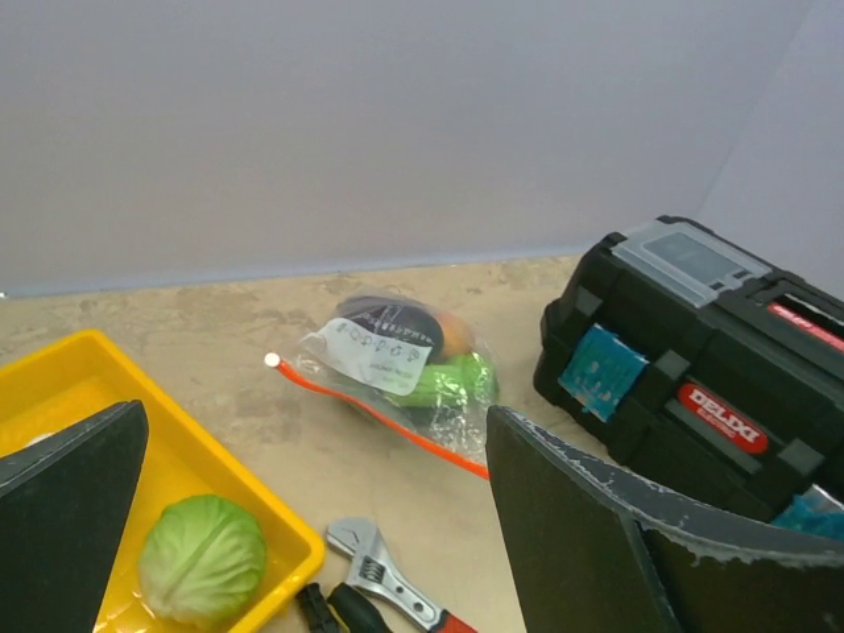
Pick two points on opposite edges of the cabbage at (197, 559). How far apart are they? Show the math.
Physical span ~ 9.3 cm
Endpoints: (145, 541), (259, 582)
Apparent span = sqrt((259 - 145)**2 + (582 - 541)**2) = 121 px
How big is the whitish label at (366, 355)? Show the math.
Physical span ~ 11.6 cm
Endpoints: (308, 336), (420, 373)
Apparent span = sqrt((420 - 308)**2 + (373 - 336)**2) = 118 px
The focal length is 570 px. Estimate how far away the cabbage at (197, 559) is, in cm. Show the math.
Distance from the camera = focal length * physical span / apparent span = 570 * 9.3 / 121 = 43.8 cm
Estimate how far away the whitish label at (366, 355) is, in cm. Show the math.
Distance from the camera = focal length * physical span / apparent span = 570 * 11.6 / 118 = 56.0 cm
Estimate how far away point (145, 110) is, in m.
0.668
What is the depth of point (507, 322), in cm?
80.7
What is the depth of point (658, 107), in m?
0.847
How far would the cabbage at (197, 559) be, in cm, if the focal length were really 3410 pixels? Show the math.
Distance from the camera = focal length * physical span / apparent span = 3410 * 9.3 / 121 = 262.1 cm
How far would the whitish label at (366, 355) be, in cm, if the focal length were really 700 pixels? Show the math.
Distance from the camera = focal length * physical span / apparent span = 700 * 11.6 / 118 = 68.8 cm
